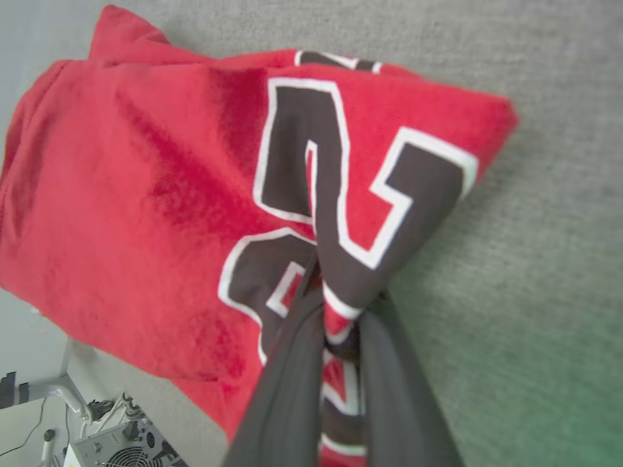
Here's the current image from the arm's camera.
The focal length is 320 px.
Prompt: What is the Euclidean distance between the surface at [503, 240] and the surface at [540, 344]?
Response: About 1.1 inches, straight-line.

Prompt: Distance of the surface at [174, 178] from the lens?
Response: It's about 4.8 inches away.

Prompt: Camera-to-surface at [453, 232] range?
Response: Looks like 3.5 inches.

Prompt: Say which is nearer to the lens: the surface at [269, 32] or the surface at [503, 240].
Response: The surface at [503, 240] is in front.

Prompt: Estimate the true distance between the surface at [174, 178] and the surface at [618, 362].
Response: Straight line: 5.7 inches.

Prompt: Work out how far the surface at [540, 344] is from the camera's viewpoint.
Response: It's about 3.0 inches away.

